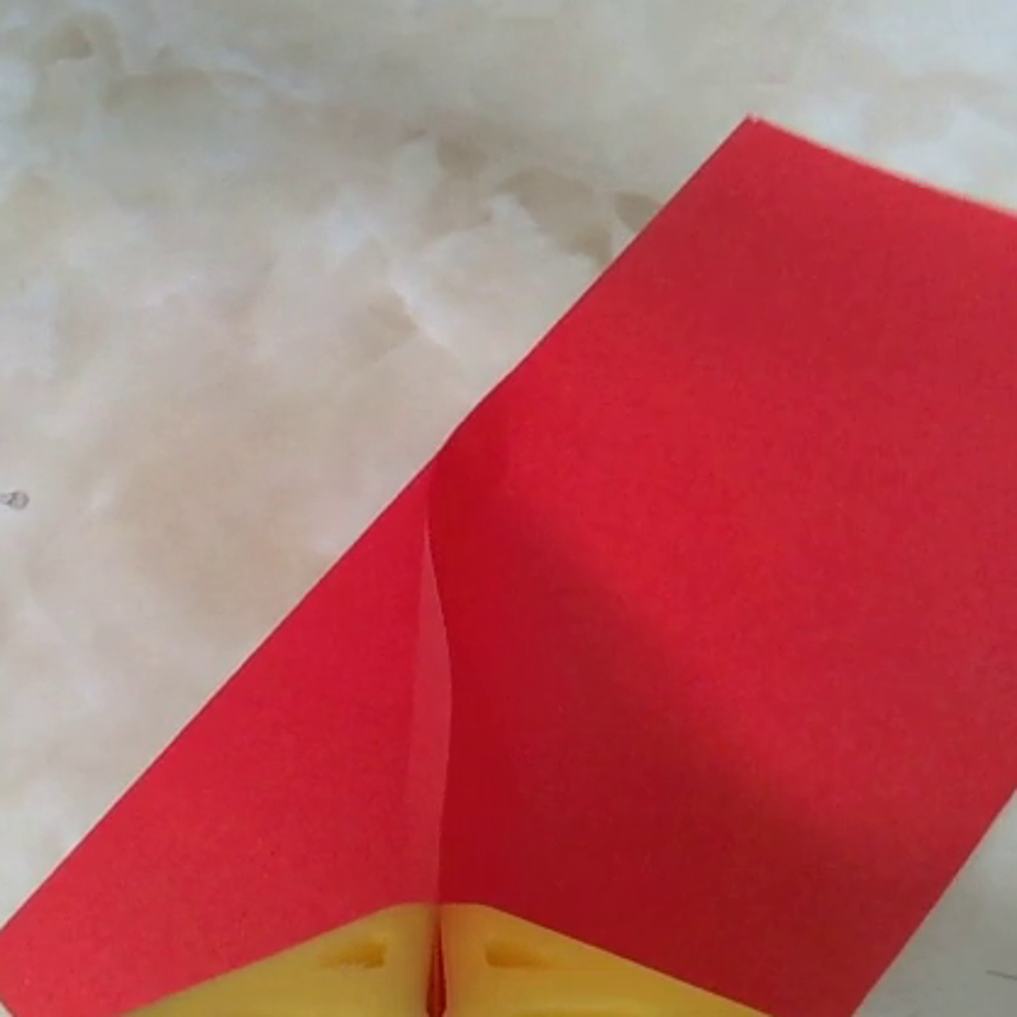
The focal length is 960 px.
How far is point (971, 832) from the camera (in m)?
0.125
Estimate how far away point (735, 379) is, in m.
0.151
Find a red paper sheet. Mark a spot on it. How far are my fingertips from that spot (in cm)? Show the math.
Where the fingertips would meet: at (444, 950), depth ~ 9.3 cm
Red paper sheet: at (688, 674), depth ~ 13.7 cm
Ahead = object depth - fingertip depth = 13.7 - 9.3 = 4.4 cm
Right of the fingertips ~ 3.5 cm
Down from the fingertips ~ -2.3 cm
Total distance = sqrt(ahead**2 + right**2 + down**2) = sqrt(4.4**2 + 3.5**2 + (-2.3)**2) = 6.1 cm
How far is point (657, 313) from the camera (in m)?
0.158
